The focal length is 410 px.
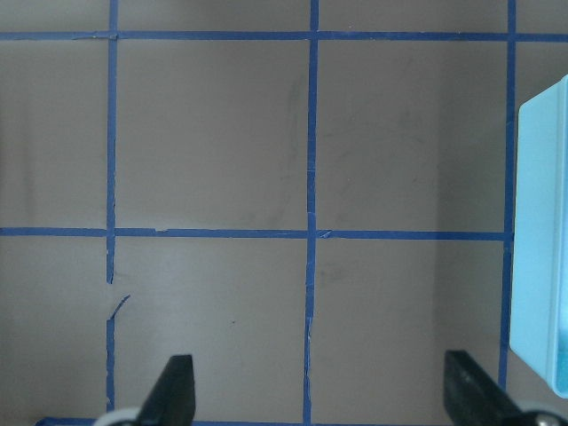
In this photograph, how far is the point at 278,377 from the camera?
0.51 meters

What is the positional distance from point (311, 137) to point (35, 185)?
1.121ft

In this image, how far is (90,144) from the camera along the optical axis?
49.9 cm

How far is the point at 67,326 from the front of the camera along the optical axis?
1.663ft

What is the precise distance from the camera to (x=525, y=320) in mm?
458

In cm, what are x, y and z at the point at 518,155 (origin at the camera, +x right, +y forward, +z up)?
(27.5, 49.1, 6.5)

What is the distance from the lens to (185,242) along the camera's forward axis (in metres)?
0.50

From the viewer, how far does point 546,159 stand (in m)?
0.43

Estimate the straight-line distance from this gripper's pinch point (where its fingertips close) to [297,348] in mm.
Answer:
363

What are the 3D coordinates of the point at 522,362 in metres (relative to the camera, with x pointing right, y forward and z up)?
(0.287, 0.503, -0.188)

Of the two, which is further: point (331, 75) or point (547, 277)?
point (331, 75)

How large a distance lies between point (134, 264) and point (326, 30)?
1.204ft

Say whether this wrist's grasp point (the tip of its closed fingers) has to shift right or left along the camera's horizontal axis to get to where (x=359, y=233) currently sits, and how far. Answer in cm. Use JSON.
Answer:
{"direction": "right", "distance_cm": 7.5}

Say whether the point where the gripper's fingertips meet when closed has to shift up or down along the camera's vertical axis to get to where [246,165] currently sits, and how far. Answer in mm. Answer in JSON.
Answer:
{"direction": "up", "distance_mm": 115}

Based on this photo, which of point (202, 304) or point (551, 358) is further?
point (202, 304)

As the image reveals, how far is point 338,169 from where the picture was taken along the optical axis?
19.63 inches

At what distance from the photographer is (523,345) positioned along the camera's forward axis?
461mm

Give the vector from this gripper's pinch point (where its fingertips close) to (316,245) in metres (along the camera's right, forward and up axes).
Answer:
(0.022, 0.342, 0.017)

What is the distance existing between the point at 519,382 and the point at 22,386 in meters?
0.62

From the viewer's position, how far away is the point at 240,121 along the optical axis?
497 mm

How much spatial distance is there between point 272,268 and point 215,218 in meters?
0.09

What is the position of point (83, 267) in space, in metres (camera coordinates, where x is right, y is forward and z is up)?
(-0.253, 0.504, -0.071)

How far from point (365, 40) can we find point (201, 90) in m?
0.21

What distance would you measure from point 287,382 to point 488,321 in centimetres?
25.9

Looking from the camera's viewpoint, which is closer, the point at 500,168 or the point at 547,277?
the point at 547,277
